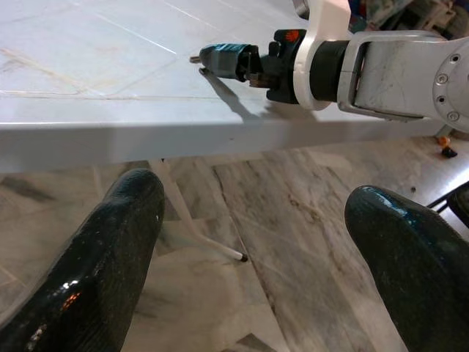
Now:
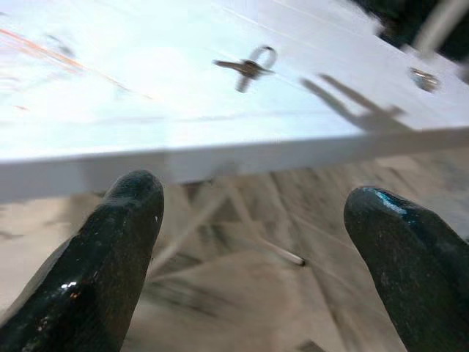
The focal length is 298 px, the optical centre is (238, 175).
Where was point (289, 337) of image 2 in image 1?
[230, 332]
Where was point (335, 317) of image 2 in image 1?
[274, 309]
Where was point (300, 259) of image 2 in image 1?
[241, 254]
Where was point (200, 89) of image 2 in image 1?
[113, 69]
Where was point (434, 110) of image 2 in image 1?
hidden
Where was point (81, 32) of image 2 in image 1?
out of view
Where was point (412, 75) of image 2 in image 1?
hidden
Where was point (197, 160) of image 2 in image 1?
[102, 140]
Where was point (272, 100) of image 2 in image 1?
[190, 85]
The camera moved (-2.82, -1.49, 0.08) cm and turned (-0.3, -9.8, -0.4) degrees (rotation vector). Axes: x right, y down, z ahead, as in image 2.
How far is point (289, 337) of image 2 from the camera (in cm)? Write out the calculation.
Same point in image 1: (230, 332)
Lens distortion: small
With the camera's turn undone = (230, 332) rotated by (0.3, 9.8, 0.4) degrees = (280, 332)
Disparity in x = 280 − 289 = -9 px, too small to triangulate
Estimated depth ≈ 85.0 cm
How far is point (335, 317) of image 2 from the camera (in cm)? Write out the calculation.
Same point in image 1: (274, 309)
Lens distortion: small
With the camera's turn undone = (274, 309) rotated by (0.3, 9.8, 0.4) degrees = (326, 312)
Disparity in x = 326 − 335 = -9 px, too small to triangulate
Estimated depth ≈ 91.6 cm
